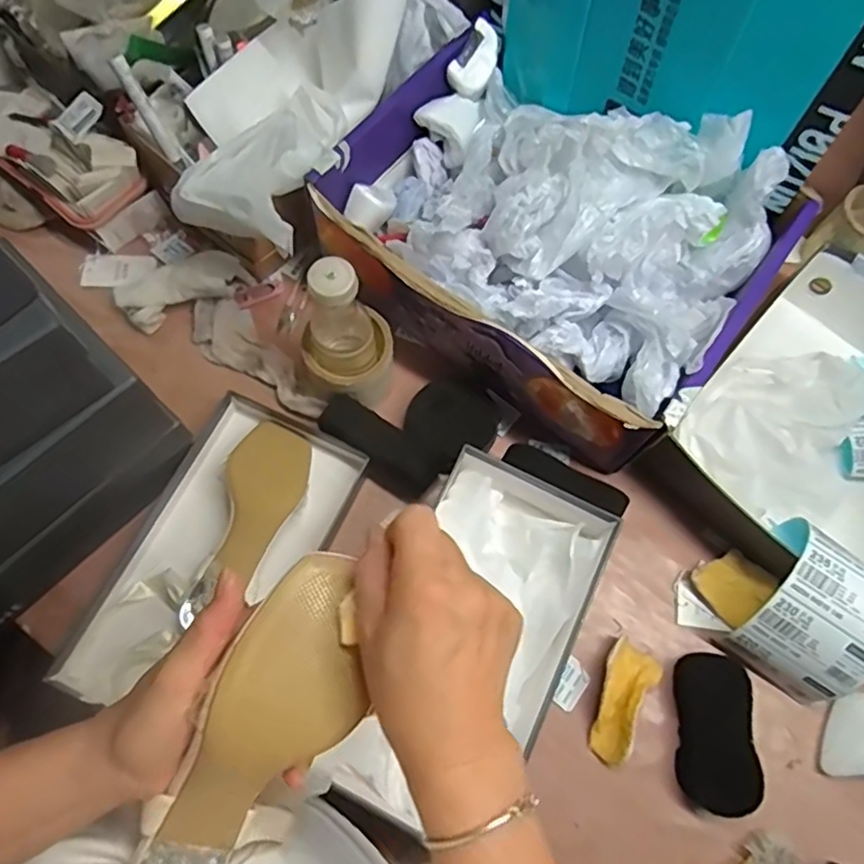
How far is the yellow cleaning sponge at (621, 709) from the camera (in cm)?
57.3
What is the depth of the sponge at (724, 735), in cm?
56.7
